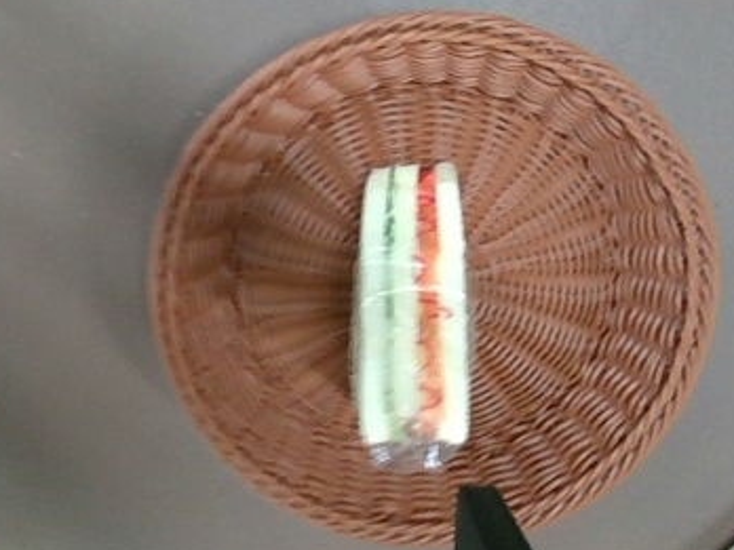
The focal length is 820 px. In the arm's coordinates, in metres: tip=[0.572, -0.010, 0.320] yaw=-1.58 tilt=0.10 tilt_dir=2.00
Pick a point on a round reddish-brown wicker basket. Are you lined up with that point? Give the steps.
Round reddish-brown wicker basket: at (587, 218)
Where the gripper would land: (304, 214)
Error right in the picture ≈ 0.156 m
Error up in the picture ≈ 0.000 m
Picture right, in the arm's axes = (cos(yaw), sin(yaw)) = (cos(-1.58), sin(-1.58)) = (-0.009, -1.000)
Picture up, in the arm's axes = (-sin(yaw), cos(yaw)) = (1.000, -0.009)
Move = error right × picture right + error up × picture up = 0.156 × (-0.009, -1.000) + 0.000 × (1.000, -0.009) = (-0.001, -0.156) m
New position = tip + move = (0.572, -0.010) + (-0.001, -0.156) = (0.571, -0.166) m
Distance to move = √((-0.001)² + (-0.156)²) = 0.156 m
Lined up (within 0.02 m)? 0.156 ≥ 0.02, so no
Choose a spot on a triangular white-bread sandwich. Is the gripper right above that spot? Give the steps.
Triangular white-bread sandwich: at (410, 319)
Where the gripper would land: (304, 214)
Error right in the picture ≈ 0.054 m
Error up in the picture ≈ -0.035 m
Picture right, in the arm's axes = (cos(yaw), sin(yaw)) = (cos(-1.58), sin(-1.58)) = (-0.009, -1.000)
Picture up, in the arm's axes = (-sin(yaw), cos(yaw)) = (1.000, -0.009)
Move = error right × picture right + error up × picture up = 0.054 × (-0.009, -1.000) + (-0.035) × (1.000, -0.009) = (-0.035, -0.054) m
New position = tip + move = (0.572, -0.010) + (-0.035, -0.054) = (0.537, -0.064) m
Distance to move = √((-0.035)² + (-0.054)²) = 0.064 m
Lined up (within 0.02 m)? 0.064 ≥ 0.02, so no
